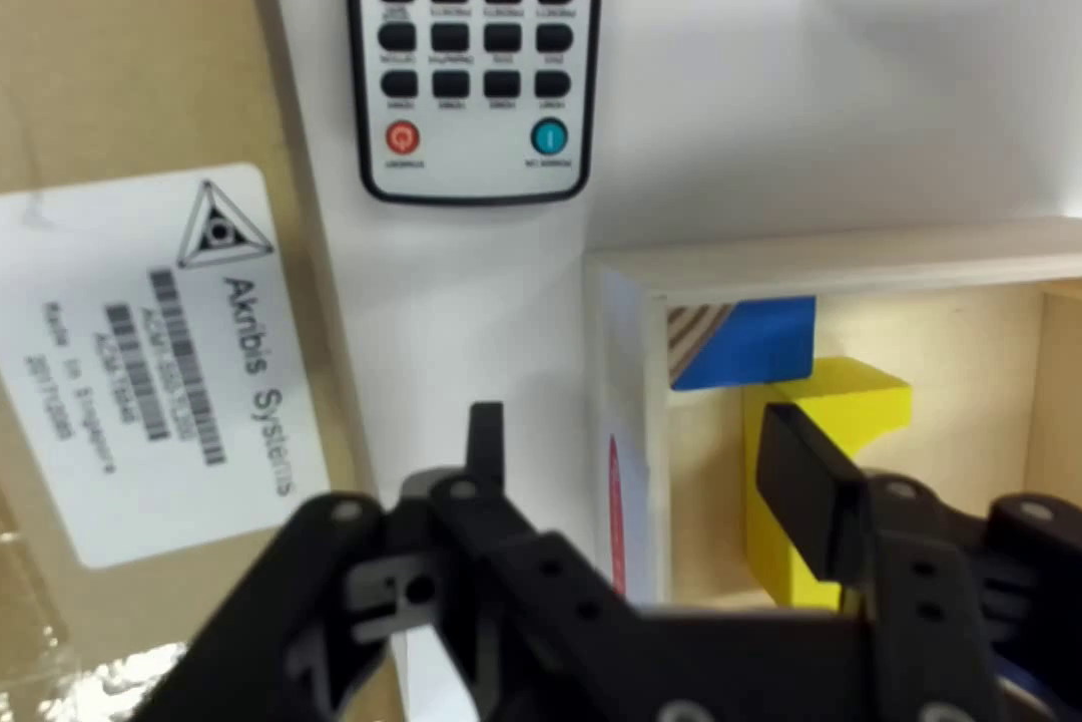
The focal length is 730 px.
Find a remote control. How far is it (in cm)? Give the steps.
Position in the image: (476, 170)
Opposite edges: (357, 103), (591, 103)
Span in the image = 591 − 357 = 234 px
True span ≈ 5.2 cm
Distance from the camera = focal length × true span / span in the image = 730 × 5.2 / 234 = 16.2 cm
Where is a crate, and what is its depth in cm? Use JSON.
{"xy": [852, 259], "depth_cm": 16.8}
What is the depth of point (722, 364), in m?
0.187
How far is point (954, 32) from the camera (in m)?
0.176
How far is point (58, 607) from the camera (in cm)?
15.0
